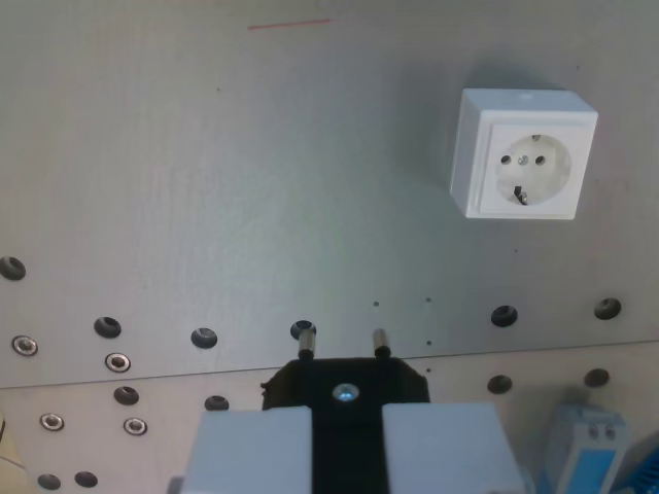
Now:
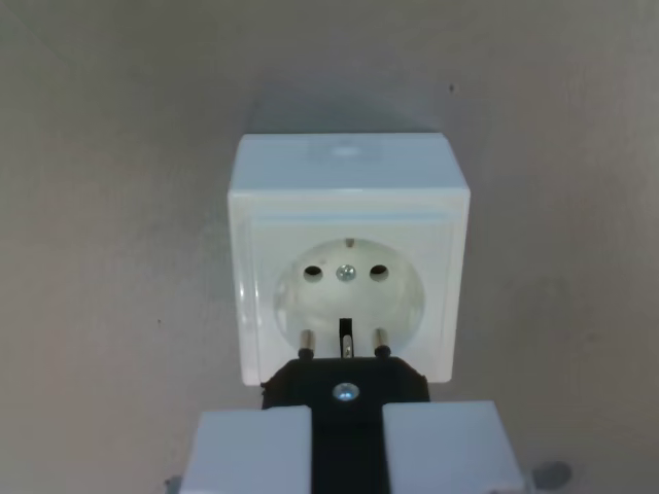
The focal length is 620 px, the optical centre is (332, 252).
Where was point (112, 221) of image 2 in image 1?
[381, 137]
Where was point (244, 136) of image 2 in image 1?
[464, 89]
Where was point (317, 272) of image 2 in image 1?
[507, 159]
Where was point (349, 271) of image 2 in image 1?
[524, 159]
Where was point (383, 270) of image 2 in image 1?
[542, 159]
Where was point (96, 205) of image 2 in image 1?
[374, 128]
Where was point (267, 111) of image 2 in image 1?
[476, 76]
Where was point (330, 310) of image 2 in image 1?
[511, 182]
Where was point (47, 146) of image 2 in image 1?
[357, 94]
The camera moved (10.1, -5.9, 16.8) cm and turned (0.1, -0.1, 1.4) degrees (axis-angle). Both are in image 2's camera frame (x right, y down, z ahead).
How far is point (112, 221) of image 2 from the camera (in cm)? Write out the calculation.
In image 1: (381, 137)
Lens distortion: small
Corrected for the turn = (381, 137) rotated by (-0.1, 0.1, -1.4) degrees = (379, 137)
Shift in x = 379 − 112 = 267 px
Pixels from centre = 379 − 332 = 47 px
Depth = (focal length × move right − pixels from centre × move ahead) / shift = (620 × 10.1 − 47 × 16.8) / 267 = (6262 − 789.6) / 267 = 5472.4 / 267 = 20.5 cm
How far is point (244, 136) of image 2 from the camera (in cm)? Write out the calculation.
In image 1: (464, 89)
Lens distortion: small
Corrected for the turn = (464, 89) rotated by (-0.1, 0.1, -1.4) degrees = (461, 87)
Shift in x = 461 − 244 = 217 px
Pixels from centre = 461 − 332 = 129 px
Depth = (focal length × move right − pixels from centre × move ahead) / shift = (620 × 10.1 − 129 × 16.8) / 217 = (6262 − 2167.2) / 217 = 4094.8 / 217 = 18.9 cm
